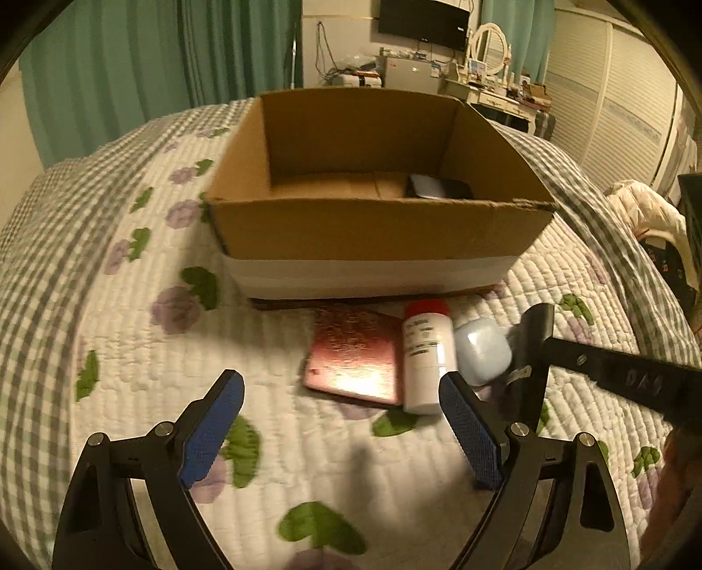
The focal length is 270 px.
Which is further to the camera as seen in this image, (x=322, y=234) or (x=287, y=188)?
(x=287, y=188)

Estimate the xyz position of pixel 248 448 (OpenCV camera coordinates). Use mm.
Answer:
(-55, 88, 136)

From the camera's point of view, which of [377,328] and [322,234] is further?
[377,328]

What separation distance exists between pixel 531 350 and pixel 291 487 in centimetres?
17.6

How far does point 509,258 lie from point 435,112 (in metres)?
0.18

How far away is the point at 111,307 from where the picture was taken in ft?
0.54

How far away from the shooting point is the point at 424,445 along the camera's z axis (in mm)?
145

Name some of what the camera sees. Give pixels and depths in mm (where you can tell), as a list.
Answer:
- mirror (489, 66)
- light blue earbud case (483, 351): 170 mm
- pink shiny card case (356, 353): 175 mm
- red cap (426, 308): 179 mm
- open cardboard box (377, 228): 133 mm

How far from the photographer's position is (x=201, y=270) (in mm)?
201

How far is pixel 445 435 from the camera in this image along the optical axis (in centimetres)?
14.9

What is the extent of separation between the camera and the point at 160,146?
32.2 cm

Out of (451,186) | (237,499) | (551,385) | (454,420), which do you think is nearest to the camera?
(454,420)

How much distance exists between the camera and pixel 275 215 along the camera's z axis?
0.12 metres

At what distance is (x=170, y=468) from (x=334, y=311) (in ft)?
0.50

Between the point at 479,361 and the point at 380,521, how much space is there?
0.403 feet

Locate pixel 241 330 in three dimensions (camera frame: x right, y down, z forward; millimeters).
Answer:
(-69, 22, 181)

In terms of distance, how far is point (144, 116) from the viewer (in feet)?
3.04

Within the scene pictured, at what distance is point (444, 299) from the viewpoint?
214 millimetres
